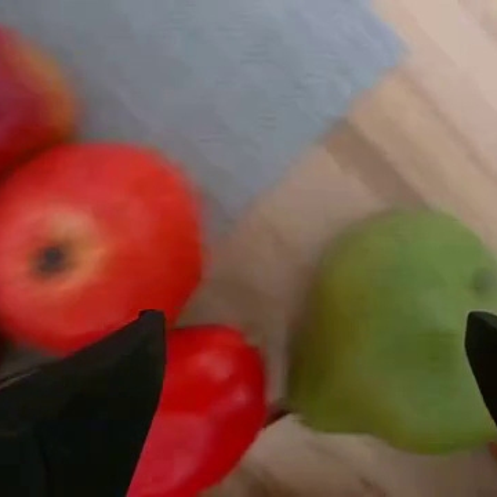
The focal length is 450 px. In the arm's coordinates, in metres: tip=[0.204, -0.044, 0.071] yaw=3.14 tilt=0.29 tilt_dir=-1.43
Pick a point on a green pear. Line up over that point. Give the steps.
Green pear: pixel (402, 332)
Where the gripper would land: (317, 281)
Gap right in the image ≈ 0.023 m
Gap up in the image ≈ -0.006 m
Image right, in the arm's axes = (cos(yaw), sin(yaw)) = (cos(3.14), sin(3.14)) = (-1.000, 0.002)
Image up, in the arm's axes = (-sin(yaw), cos(yaw)) = (-0.002, -1.000)
Move = gap right · image right + gap up · image up = 0.023 · (-1.000, 0.002) + (-0.006) · (-0.002, -1.000) = (-0.023, 0.006) m
Target = tip + move = (0.204, -0.044) + (-0.023, 0.006) = (0.181, -0.038) m
Distance to move = √((-0.023)² + 0.006²) = 0.024 m
Already lined up (within 0.02 m)? 0.024 ≥ 0.02, so no
